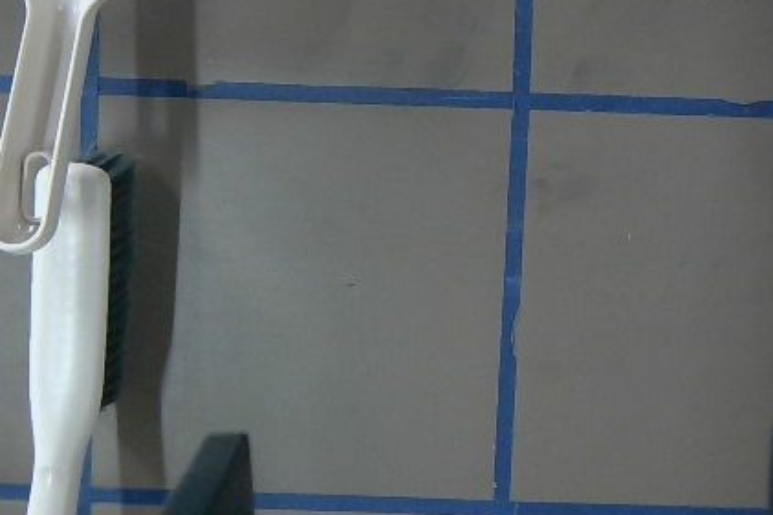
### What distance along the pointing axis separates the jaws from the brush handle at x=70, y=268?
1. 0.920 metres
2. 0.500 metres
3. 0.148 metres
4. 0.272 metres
4. 0.272 metres

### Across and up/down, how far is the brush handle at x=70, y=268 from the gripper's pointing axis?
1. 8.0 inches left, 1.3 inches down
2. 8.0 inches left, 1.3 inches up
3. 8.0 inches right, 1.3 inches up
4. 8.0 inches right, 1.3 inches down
1. 8.0 inches left, 1.3 inches down

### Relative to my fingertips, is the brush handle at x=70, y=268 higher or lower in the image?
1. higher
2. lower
1. higher

